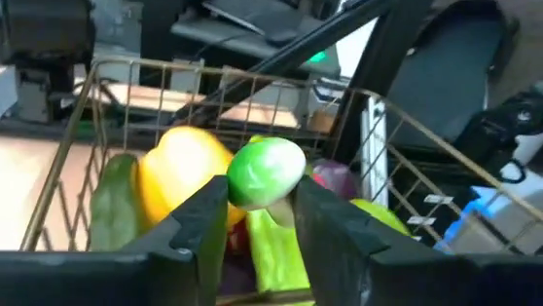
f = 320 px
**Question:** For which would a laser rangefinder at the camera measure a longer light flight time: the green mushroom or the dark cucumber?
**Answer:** The dark cucumber

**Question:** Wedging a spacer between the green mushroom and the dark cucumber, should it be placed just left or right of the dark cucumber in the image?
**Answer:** Right

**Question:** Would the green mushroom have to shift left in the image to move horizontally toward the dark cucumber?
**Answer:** Yes

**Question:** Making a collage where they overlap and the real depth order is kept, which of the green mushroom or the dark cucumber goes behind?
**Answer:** The dark cucumber

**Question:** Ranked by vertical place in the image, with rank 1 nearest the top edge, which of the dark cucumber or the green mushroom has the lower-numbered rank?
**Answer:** The green mushroom

